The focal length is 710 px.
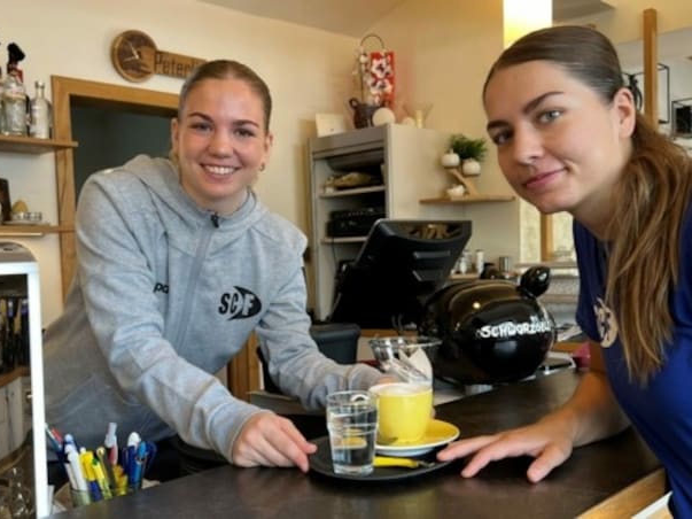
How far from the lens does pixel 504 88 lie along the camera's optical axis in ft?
2.97

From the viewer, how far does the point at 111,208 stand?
49.4 inches

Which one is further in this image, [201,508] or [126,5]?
[126,5]

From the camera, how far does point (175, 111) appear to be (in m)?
3.87

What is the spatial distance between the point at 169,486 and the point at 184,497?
5 centimetres

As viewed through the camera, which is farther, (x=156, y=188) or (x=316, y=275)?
(x=316, y=275)

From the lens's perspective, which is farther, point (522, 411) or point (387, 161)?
point (387, 161)

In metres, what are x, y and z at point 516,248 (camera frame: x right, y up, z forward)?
(0.99, 0.06, 4.03)

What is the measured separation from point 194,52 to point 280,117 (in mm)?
666

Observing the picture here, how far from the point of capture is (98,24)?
3.56 metres

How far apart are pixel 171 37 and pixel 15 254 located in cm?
332

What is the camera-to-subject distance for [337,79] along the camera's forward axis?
4.67 meters

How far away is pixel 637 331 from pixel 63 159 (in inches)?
123

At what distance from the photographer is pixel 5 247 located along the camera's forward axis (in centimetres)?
84

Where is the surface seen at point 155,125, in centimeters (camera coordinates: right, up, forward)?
(-148, 104, 559)

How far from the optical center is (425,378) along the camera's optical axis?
1021mm

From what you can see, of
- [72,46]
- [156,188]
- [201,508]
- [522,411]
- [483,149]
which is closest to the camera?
[201,508]

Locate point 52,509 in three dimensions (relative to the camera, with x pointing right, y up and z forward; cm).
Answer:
(-35, -30, 86)

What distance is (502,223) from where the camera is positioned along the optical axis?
409cm

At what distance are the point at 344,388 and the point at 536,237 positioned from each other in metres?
3.14

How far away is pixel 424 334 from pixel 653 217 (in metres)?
0.61

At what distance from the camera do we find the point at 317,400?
1.26 meters

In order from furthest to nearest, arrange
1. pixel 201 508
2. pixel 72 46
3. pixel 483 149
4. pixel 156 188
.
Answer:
1. pixel 483 149
2. pixel 72 46
3. pixel 156 188
4. pixel 201 508
